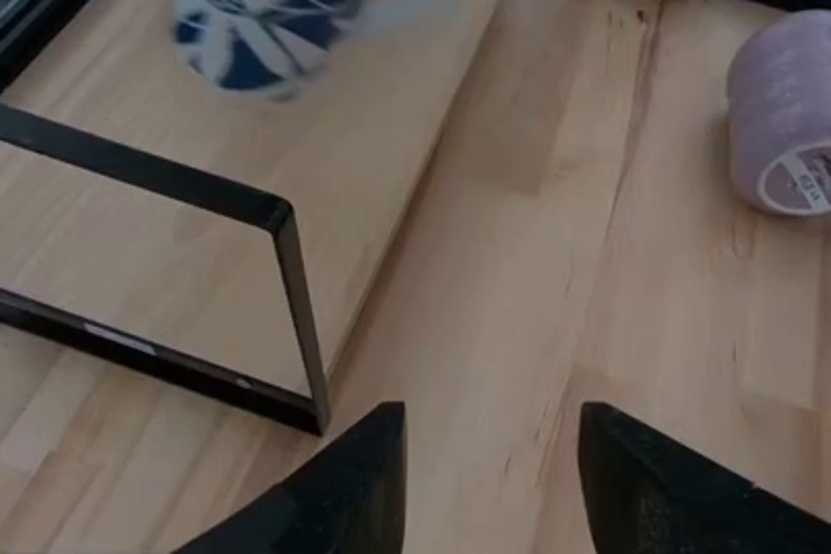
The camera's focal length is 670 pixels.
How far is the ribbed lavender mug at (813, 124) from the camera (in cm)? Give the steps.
Actual size ~ 12.3 cm
Opposite edges: (809, 11), (817, 215)
Size in the image = sqrt((817 - 809)**2 + (215 - 11)**2) = 204 px
Distance from the camera = focal length * actual size / size in the image = 670 * 12.3 / 204 = 40.4 cm
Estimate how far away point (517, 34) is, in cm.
49.4
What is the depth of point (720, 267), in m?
0.41
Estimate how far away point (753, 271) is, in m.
0.41
